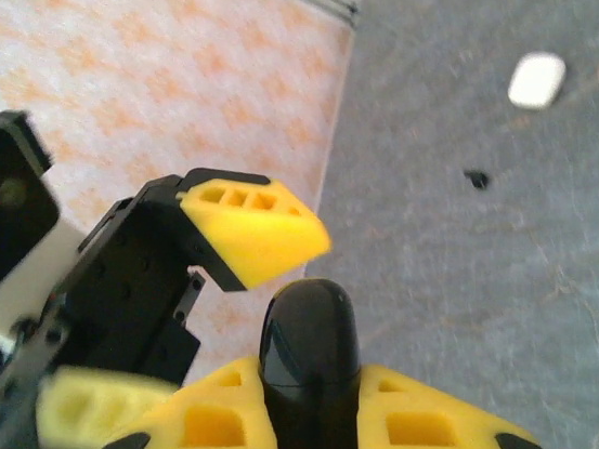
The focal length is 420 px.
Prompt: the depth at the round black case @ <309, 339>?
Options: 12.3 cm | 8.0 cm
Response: 8.0 cm

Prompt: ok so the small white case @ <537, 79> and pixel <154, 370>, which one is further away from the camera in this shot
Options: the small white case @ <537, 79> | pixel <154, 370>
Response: the small white case @ <537, 79>

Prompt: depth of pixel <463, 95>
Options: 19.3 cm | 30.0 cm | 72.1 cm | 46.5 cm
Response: 46.5 cm

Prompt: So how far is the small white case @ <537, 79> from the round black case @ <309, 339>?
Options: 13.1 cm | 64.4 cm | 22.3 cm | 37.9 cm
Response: 37.9 cm

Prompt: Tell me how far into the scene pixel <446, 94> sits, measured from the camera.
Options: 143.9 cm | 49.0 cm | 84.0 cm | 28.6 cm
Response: 49.0 cm

